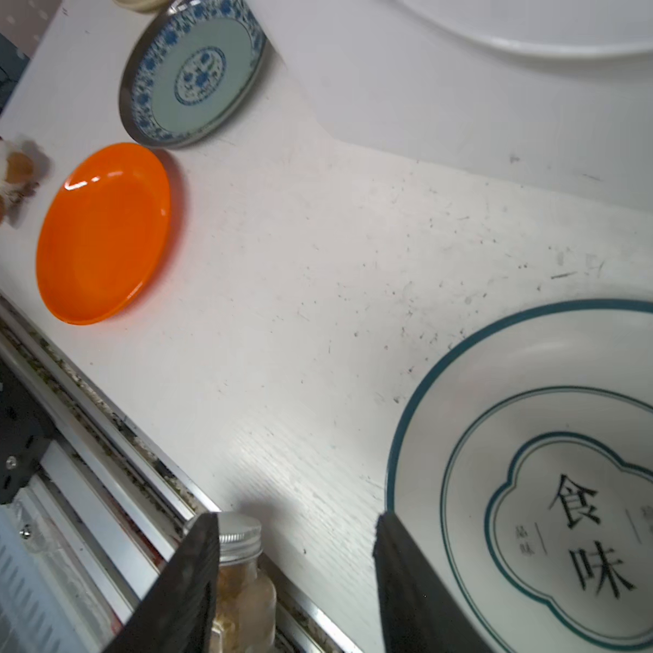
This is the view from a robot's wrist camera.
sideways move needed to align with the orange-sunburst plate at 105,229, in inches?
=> Left by 6.5 in.
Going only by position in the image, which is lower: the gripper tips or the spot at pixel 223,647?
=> The spot at pixel 223,647.
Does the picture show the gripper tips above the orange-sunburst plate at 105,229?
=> No.
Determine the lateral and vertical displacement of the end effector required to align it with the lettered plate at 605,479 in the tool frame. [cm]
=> Right by 13.8 cm; down by 4.4 cm.
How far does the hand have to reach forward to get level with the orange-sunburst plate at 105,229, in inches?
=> 10.4 in.
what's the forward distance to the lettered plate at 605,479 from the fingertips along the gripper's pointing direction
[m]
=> 0.052 m.
